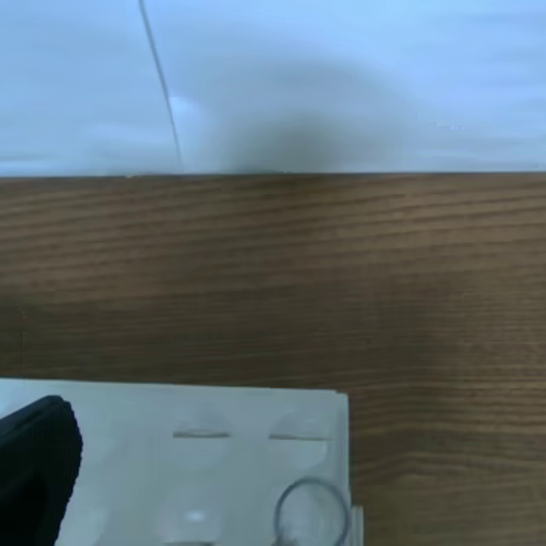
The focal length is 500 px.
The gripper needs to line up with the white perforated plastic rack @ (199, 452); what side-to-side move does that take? Should be 4 centimeters left.
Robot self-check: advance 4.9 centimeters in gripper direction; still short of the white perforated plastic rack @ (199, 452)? No.
